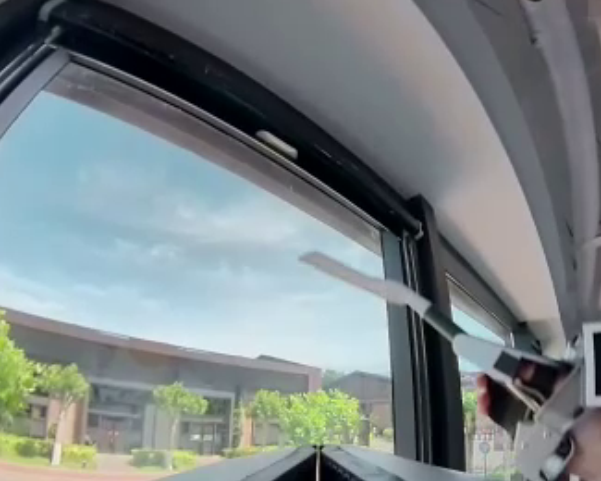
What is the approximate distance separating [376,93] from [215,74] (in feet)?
1.013

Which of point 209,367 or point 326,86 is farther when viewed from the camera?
point 326,86

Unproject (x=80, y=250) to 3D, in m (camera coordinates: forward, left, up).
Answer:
(0.305, 0.273, 0.000)

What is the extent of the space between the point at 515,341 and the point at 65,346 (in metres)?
2.312

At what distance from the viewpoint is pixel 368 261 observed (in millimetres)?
669

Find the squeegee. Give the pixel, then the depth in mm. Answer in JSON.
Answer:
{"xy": [398, 296], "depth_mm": 325}

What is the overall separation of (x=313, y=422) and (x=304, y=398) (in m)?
0.046

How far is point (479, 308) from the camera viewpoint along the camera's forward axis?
1.199 metres

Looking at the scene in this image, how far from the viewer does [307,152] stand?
0.505 m

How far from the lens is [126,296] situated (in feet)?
1.047

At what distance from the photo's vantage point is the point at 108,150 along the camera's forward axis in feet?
1.252

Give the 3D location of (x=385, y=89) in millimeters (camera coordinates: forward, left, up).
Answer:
(536, -162, 306)

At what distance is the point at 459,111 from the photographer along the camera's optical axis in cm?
54.4

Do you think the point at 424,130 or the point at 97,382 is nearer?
the point at 97,382

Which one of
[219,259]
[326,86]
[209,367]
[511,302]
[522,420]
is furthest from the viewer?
[511,302]

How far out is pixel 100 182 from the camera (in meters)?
0.357

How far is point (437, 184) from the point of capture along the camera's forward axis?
728 mm

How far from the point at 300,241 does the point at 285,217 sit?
5.5 centimetres
